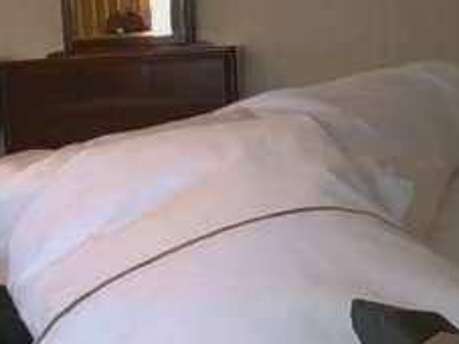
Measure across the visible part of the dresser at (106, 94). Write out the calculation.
Physical span ≈ 109.6 cm
Edge pixels: (3, 106), (238, 80)
Apparent span = √((238 - 3)² + (106 - 80)²) = 236 px
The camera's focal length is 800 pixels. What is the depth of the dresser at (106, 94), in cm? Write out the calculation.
Depth = focal length × physical span / apparent span = 800 × 109.6 / 236 = 371.5 cm
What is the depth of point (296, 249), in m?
0.562
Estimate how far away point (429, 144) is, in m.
1.416
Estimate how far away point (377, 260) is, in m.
0.544
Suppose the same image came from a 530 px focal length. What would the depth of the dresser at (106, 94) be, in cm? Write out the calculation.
Depth = focal length × physical span / apparent span = 530 × 109.6 / 236 = 246.1 cm
